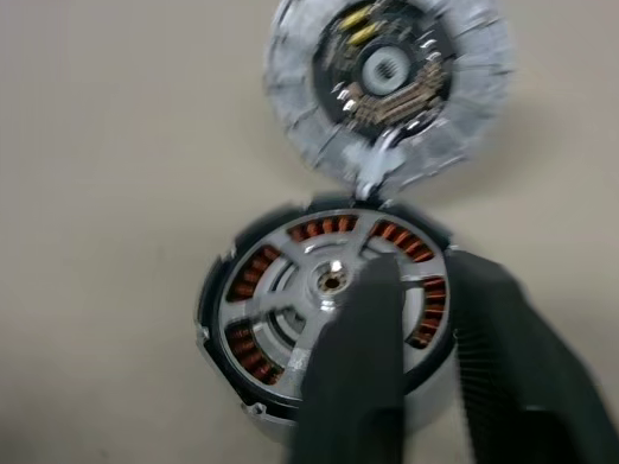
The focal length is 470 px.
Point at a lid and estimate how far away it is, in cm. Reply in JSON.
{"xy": [389, 53], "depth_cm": 17.5}
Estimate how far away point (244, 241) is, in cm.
17.7
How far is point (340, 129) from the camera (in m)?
0.182
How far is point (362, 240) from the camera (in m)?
0.171
